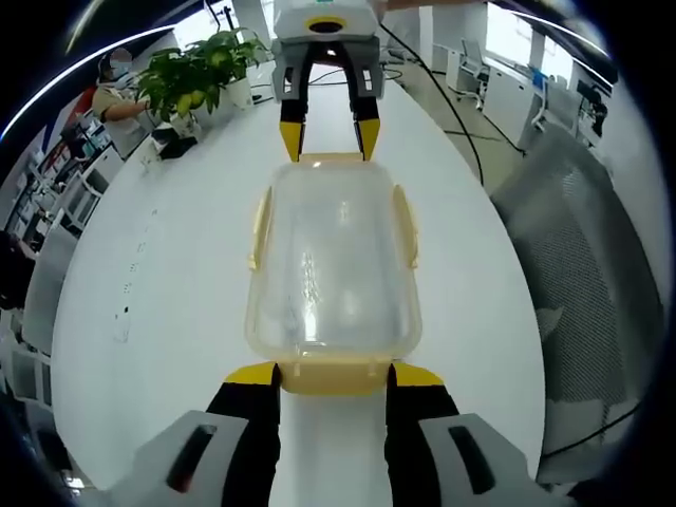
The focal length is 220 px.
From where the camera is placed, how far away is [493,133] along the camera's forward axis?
1717 mm

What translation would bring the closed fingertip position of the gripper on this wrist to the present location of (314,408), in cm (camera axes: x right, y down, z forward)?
(-1.5, 8.5, 5.1)

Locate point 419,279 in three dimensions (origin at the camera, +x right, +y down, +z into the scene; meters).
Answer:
(0.092, 0.018, 0.225)

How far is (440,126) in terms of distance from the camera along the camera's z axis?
1.775m

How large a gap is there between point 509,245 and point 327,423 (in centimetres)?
30.3

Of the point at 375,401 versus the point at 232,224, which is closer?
the point at 375,401

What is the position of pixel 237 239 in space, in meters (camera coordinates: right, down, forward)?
(-0.128, -0.031, 0.278)

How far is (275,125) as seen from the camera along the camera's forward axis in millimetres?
430

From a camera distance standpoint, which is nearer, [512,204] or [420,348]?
[420,348]

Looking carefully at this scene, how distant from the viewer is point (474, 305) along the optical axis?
20.3 cm

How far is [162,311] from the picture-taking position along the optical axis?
0.238 metres

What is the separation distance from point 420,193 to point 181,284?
35.4 cm

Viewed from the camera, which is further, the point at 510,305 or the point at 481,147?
the point at 481,147

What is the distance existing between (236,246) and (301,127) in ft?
0.562

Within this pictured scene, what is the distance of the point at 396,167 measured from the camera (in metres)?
0.312

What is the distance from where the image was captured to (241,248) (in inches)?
10.61

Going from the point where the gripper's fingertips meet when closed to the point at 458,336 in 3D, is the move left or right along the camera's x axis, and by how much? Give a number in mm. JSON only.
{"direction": "right", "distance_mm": 129}

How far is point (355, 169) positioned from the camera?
0.667 feet

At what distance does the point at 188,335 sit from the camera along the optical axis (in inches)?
8.64

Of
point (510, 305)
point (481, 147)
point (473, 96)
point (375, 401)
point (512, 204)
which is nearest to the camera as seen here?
point (375, 401)

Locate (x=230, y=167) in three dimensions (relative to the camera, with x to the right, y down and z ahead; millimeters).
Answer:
(-195, -180, 366)

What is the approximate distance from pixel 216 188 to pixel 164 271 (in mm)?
169

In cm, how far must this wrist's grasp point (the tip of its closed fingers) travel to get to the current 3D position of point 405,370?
4.7

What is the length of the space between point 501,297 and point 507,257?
0.060 meters

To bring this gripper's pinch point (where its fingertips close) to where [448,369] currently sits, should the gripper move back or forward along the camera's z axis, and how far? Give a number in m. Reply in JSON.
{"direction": "forward", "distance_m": 0.053}

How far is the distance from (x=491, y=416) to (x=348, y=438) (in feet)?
0.490

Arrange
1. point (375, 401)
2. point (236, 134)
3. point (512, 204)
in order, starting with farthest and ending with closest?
point (236, 134) → point (512, 204) → point (375, 401)
